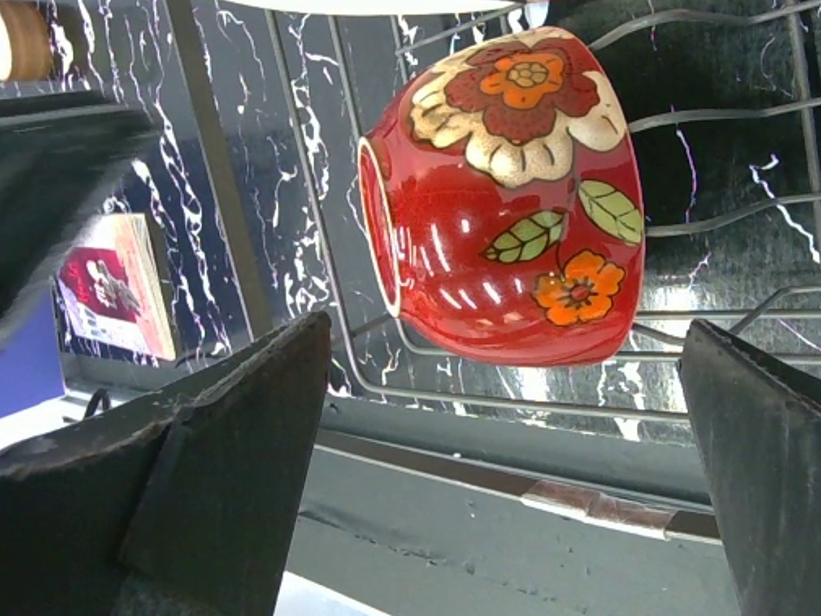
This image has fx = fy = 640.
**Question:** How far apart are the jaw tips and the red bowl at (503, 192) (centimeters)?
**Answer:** My estimate: 3.9cm.

